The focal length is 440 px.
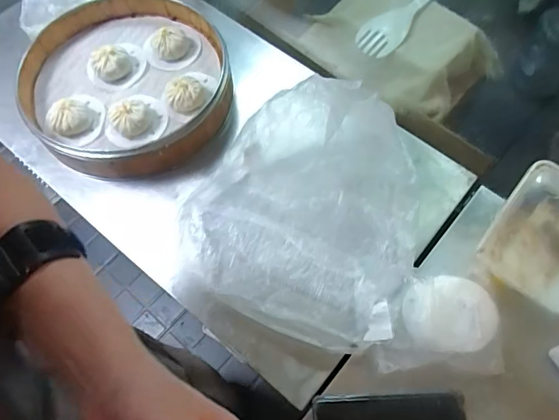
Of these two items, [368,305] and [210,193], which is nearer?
[368,305]

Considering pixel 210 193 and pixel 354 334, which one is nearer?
pixel 354 334

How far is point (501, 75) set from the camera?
69.10 inches

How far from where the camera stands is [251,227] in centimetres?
58.4

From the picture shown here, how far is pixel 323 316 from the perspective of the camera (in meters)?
0.528

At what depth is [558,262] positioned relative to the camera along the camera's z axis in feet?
1.556

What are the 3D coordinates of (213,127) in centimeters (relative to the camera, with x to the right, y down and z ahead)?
(-9.3, -11.8, 64.6)

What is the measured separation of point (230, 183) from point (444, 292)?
31.9 centimetres

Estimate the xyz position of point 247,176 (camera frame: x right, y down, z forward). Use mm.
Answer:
(-43, -46, 625)

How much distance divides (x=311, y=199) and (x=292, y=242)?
6.8 cm

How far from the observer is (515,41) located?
1.661 m

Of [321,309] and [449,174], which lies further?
[449,174]

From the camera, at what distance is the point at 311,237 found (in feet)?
1.903

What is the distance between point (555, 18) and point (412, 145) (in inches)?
50.69

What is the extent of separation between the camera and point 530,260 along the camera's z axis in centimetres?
48.0

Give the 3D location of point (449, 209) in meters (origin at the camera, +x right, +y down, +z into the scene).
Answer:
(0.237, 0.000, 0.596)

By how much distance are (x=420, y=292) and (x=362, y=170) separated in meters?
0.178

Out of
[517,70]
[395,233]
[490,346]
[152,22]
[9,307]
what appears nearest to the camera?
[9,307]

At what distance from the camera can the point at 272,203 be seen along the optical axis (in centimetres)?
60.6

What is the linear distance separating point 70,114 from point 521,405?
67.6cm

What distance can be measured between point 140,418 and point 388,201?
414 millimetres

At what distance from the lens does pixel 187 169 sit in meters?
0.624

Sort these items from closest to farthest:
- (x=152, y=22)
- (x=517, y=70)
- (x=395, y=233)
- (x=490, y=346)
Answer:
(x=490, y=346)
(x=395, y=233)
(x=152, y=22)
(x=517, y=70)
